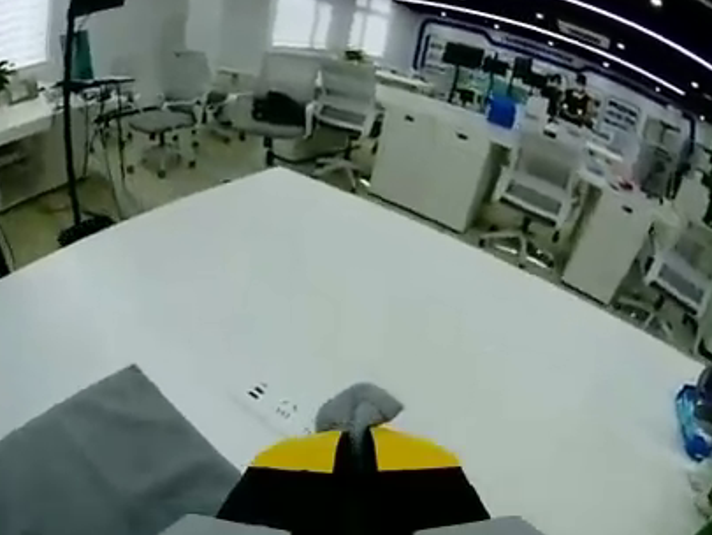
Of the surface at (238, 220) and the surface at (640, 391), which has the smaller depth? surface at (640, 391)
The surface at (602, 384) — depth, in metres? 0.523
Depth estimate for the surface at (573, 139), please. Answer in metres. 2.264
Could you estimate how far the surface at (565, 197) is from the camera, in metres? 2.060
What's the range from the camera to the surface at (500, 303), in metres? 0.668
